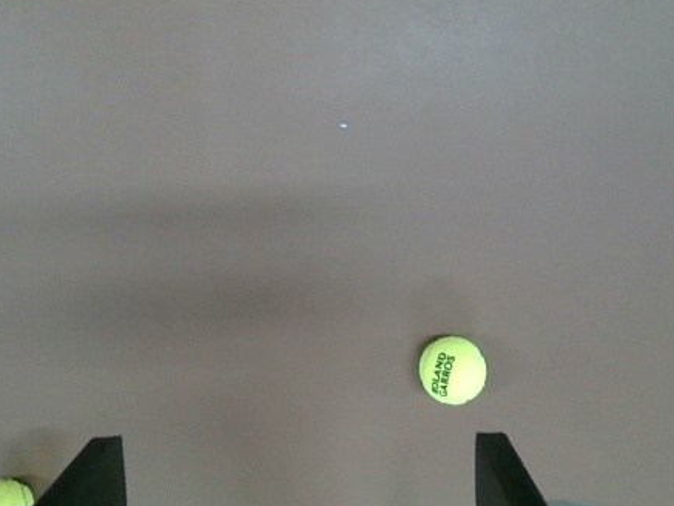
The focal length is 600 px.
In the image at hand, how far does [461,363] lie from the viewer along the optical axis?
598 mm

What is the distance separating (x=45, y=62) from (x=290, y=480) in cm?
52.3

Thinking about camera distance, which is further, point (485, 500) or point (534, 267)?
point (534, 267)

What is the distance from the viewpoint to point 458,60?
582 millimetres

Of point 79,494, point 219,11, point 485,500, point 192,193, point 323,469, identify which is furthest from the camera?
point 323,469

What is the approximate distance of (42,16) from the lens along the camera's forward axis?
577 mm

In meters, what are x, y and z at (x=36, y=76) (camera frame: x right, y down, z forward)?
(-0.303, -0.178, 0.591)

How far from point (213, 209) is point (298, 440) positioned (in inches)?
10.95

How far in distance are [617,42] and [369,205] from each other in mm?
294

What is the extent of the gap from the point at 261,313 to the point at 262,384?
83 millimetres

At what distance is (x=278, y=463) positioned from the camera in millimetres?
691

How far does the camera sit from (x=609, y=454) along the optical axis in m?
0.684

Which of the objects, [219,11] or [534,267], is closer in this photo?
[219,11]

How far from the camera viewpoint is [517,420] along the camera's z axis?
675mm

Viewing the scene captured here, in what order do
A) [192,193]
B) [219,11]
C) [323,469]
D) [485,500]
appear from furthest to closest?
1. [323,469]
2. [192,193]
3. [219,11]
4. [485,500]

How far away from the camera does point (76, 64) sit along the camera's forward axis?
1.927 feet

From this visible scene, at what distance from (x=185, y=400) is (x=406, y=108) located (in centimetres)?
39.8

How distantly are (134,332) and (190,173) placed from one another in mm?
187

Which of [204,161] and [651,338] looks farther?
[651,338]

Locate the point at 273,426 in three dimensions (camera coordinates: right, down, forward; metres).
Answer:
(-0.071, 0.194, 0.680)

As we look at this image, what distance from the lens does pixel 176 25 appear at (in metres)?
0.577

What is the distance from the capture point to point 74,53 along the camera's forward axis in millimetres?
585

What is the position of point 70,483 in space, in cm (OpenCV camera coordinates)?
(-5.5, 4.8, 12.6)
